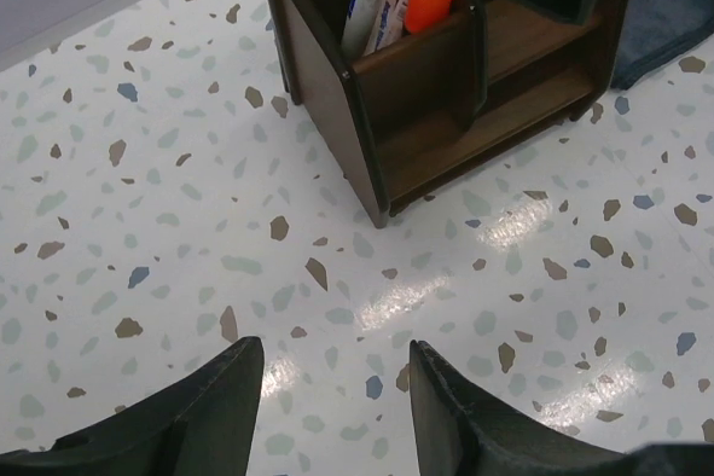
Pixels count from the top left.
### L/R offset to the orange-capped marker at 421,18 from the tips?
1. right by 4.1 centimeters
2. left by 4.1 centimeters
1.

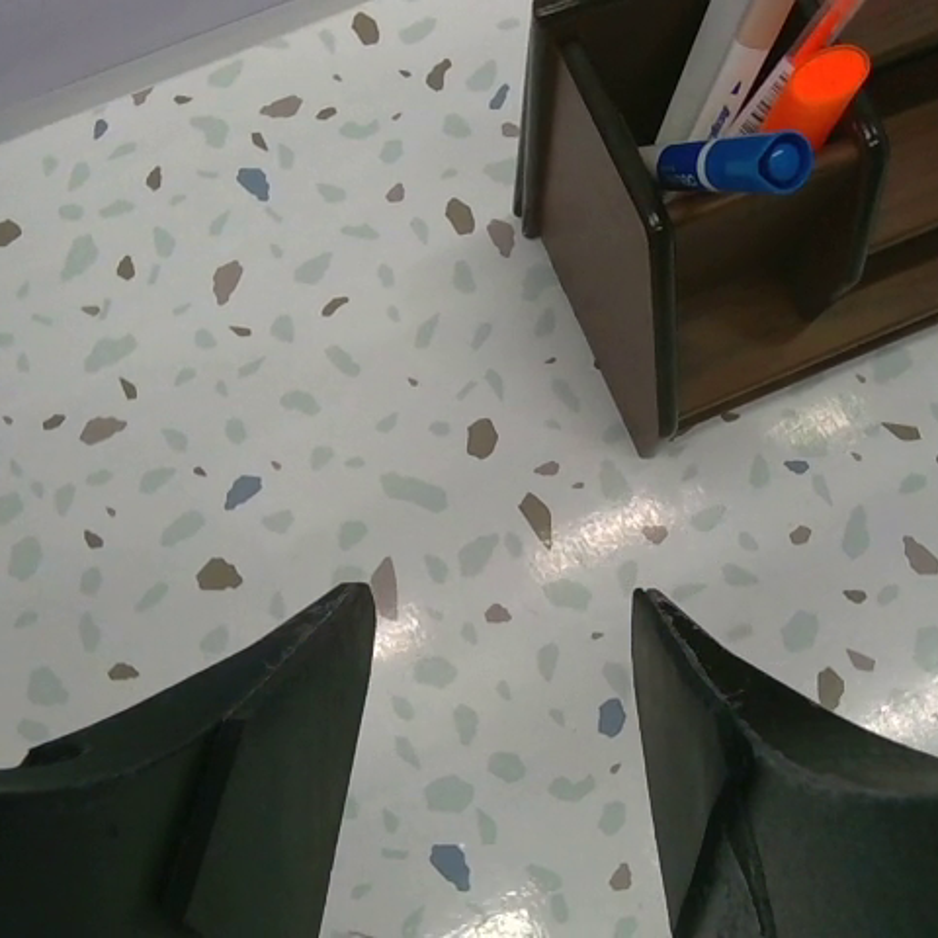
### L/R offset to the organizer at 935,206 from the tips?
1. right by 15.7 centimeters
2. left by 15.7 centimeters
1.

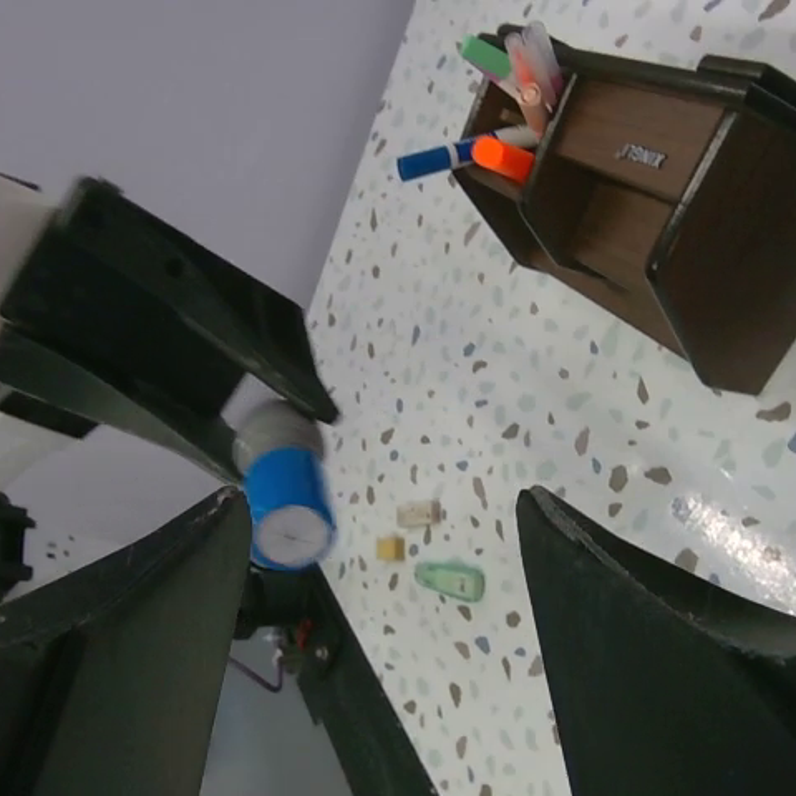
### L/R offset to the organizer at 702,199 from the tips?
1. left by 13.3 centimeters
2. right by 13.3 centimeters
2.

